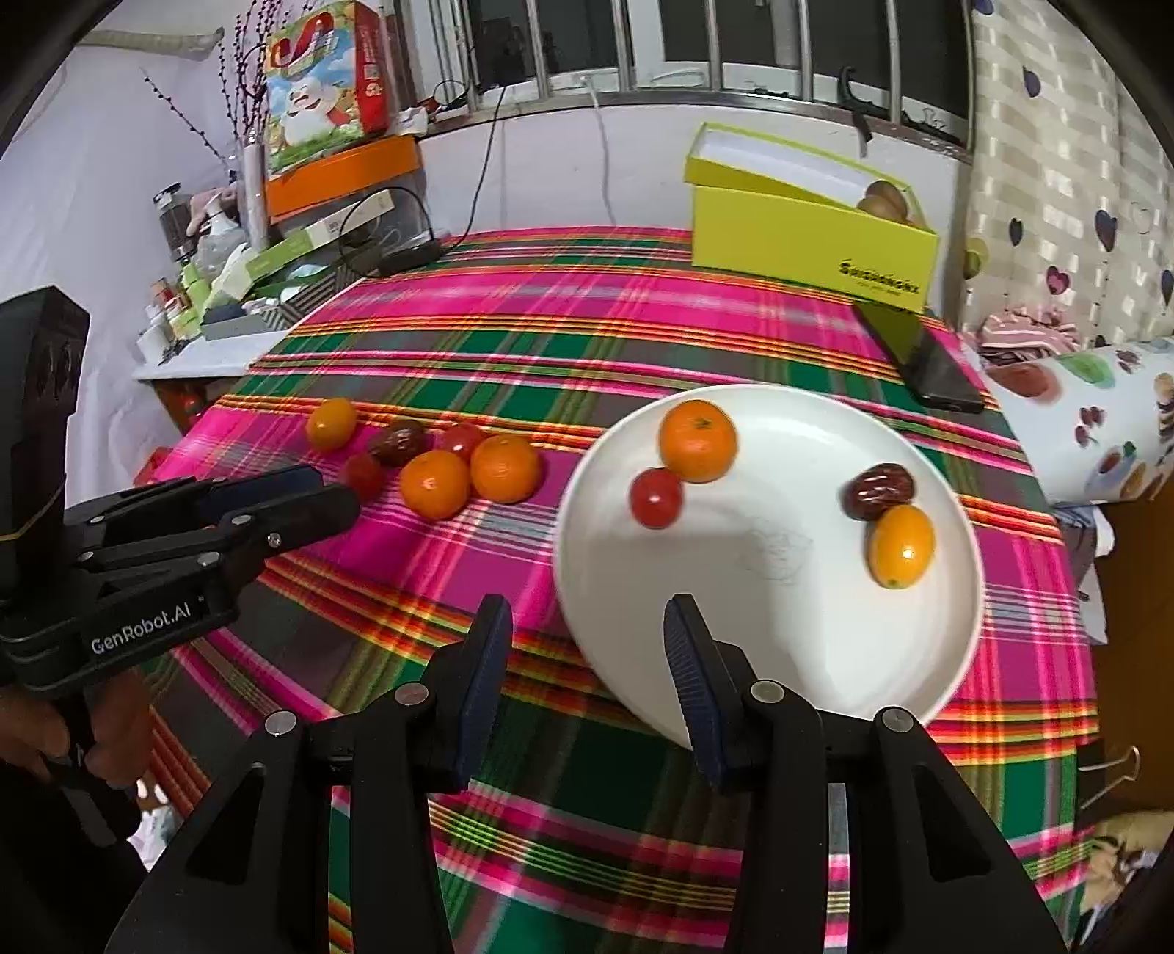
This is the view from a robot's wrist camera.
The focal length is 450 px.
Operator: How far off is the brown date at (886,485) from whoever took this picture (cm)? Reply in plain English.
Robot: Seen from the camera, the brown date at (886,485) lies at a depth of 18 cm.
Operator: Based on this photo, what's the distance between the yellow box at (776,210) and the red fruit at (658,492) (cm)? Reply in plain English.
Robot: The real-world distance between the yellow box at (776,210) and the red fruit at (658,492) is approximately 36 cm.
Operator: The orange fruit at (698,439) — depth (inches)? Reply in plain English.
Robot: From the viewpoint of this photo, the orange fruit at (698,439) is 8 in away.
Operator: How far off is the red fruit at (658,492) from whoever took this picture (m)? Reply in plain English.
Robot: The red fruit at (658,492) lies at roughly 0.19 m from the camera.
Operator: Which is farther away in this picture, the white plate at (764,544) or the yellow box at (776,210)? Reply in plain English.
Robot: Given the white plate at (764,544) and the yellow box at (776,210), the farther one from the lens is the yellow box.
